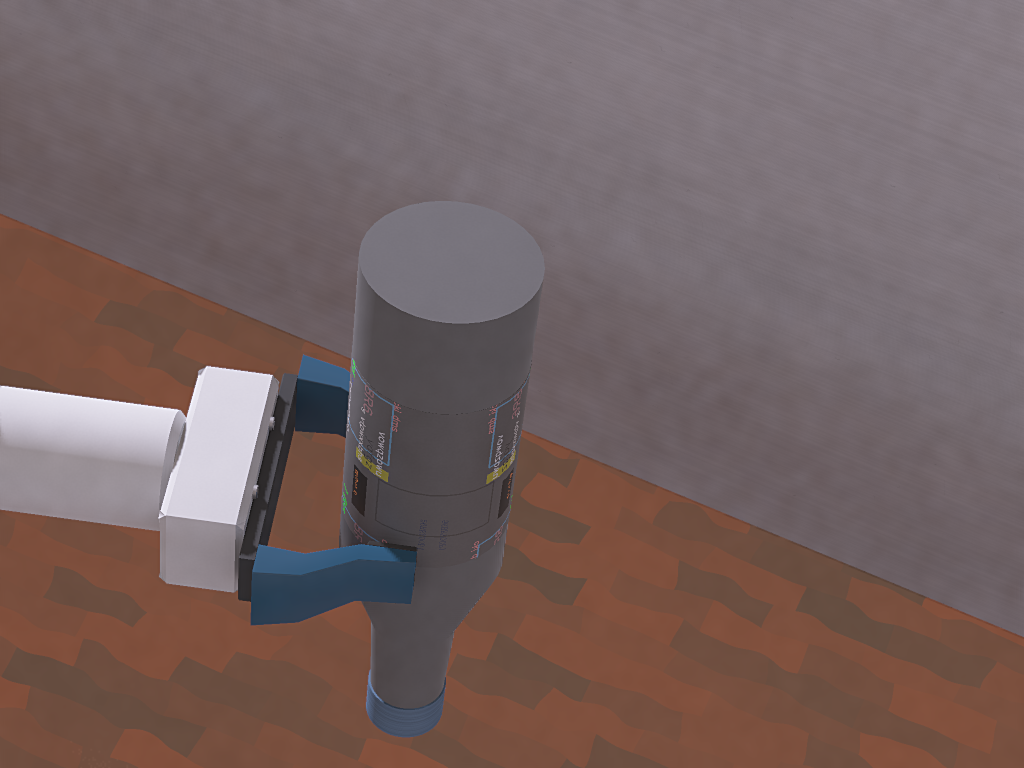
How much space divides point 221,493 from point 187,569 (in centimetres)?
3.1

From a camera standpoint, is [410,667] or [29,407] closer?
[29,407]

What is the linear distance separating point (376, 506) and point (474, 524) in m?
0.03

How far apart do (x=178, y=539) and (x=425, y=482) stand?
90 millimetres

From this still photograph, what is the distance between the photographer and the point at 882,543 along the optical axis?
54.85 inches

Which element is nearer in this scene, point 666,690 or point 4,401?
point 4,401

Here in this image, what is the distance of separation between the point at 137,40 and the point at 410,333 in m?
0.61

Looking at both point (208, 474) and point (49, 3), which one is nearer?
point (208, 474)

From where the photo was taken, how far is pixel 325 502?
1.13 m

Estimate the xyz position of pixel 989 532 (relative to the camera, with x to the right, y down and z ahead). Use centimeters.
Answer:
(27.6, 8.6, 132.7)

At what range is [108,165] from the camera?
1416 millimetres

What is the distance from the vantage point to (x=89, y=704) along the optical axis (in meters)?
1.08

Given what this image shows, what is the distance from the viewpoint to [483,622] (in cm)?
110.2

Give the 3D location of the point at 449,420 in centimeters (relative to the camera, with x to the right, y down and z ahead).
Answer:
(-2.0, 1.2, 74.7)

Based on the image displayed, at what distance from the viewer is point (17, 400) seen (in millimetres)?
805

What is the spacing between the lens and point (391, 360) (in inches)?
28.96

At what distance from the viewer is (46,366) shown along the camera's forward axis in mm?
1161

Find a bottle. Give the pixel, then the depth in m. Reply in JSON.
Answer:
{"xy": [435, 429], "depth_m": 0.749}
